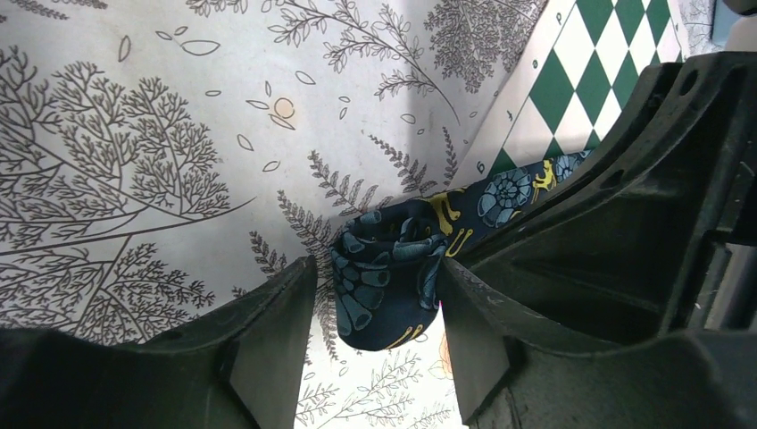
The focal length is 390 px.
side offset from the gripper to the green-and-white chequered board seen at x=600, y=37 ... Right by 0.152 m.
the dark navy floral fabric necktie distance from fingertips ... 0.015 m.
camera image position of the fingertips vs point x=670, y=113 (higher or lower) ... Lower.
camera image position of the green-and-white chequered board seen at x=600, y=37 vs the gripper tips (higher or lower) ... Higher.
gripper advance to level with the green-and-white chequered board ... 0.180 m.
